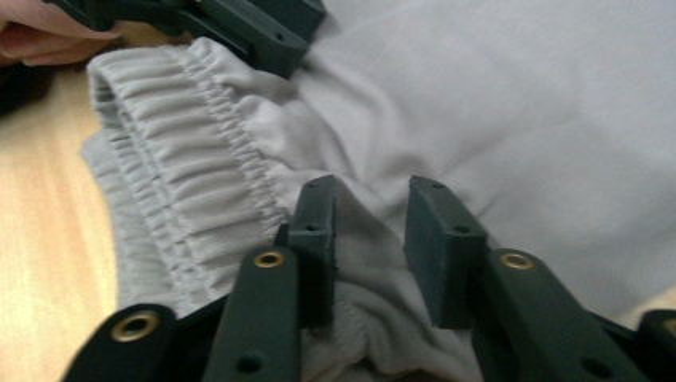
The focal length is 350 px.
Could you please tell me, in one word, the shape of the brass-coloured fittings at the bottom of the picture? Round
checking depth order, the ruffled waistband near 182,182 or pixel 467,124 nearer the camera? the ruffled waistband near 182,182
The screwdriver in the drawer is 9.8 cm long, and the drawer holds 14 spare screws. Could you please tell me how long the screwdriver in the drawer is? The screwdriver is 9.8 cm long.
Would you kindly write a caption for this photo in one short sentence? Dark gripper jaws hover around a grey piece of fabric with a gathered edge.
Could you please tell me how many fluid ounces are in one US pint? 16 US fluid ounces
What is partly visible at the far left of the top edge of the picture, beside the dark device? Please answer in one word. Hand
